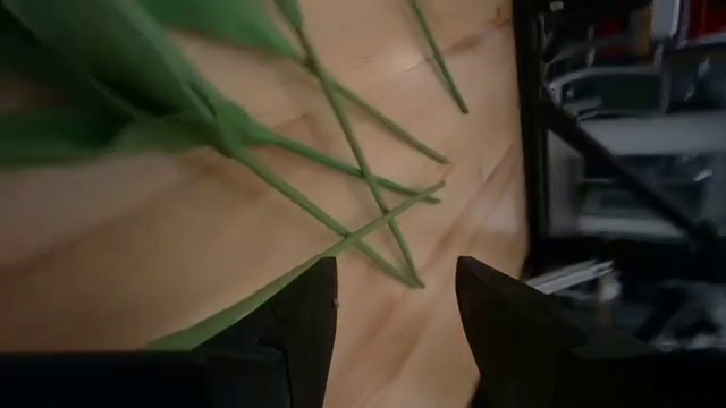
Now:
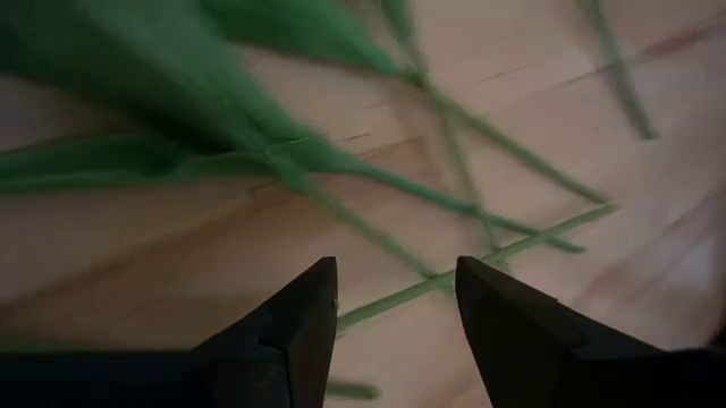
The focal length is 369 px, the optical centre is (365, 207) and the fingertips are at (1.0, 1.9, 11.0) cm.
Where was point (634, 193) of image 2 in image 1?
[462, 155]
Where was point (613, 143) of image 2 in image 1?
[443, 117]
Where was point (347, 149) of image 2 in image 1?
[262, 122]
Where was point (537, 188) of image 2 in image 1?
[403, 154]
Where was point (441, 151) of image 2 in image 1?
[331, 123]
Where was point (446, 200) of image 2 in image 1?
[343, 166]
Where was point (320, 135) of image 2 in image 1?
[241, 109]
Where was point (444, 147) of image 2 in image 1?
[333, 121]
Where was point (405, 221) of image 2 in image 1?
[315, 185]
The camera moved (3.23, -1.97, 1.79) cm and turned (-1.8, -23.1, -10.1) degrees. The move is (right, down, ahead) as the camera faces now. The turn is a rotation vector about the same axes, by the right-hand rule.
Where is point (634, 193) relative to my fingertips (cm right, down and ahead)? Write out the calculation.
Same point in image 1: (462, 155)
Lens distortion: small, but the shift is too small to rely on once the turn is undone
Depth ≈ 25.0 cm
Right of the camera ≈ 18.5 cm
Down from the camera ≈ -1.0 cm
From the fingertips = (right, down, depth) − fingertips = (18.5, -1.0, 25.0) − (1.0, 1.9, 11.0) = (17.5, -2.9, 14.0) cm
Is that point where the fingertips would close? no
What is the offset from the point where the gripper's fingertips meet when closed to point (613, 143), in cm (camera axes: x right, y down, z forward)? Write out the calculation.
Same point in image 1: (443, 117)
Lens distortion: small, but the shift is too small to rely on once the turn is undone
Depth ≈ 22.3 cm
Right of the camera ≈ 15.2 cm
Down from the camera ≈ -3.9 cm
From the fingertips = (right, down, depth) − fingertips = (15.2, -3.9, 22.3) − (1.0, 1.9, 11.0) = (14.2, -5.8, 11.3) cm
Is that point where the fingertips would close? no
